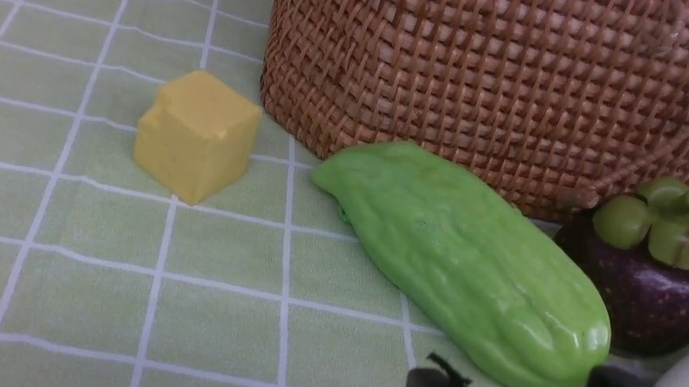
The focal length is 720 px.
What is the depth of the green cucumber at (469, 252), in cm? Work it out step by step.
Actual size ≈ 5.1 cm
Endpoints: (418, 306), (514, 207)
Size in the image = √((514 − 418)² + (306 − 207)²) = 138 px
Depth = focal length × actual size ÷ size in the image = 720 × 5.1 ÷ 138 = 26.6 cm
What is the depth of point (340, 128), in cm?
31.8
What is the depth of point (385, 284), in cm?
29.2
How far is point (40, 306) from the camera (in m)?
0.25
